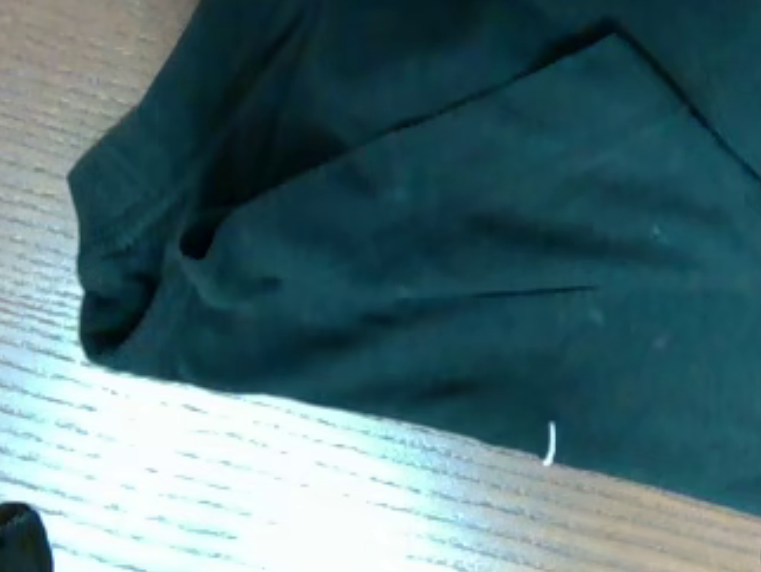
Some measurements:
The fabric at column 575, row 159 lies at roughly 20.6cm from the camera.
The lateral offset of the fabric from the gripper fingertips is 4.5cm to the right.
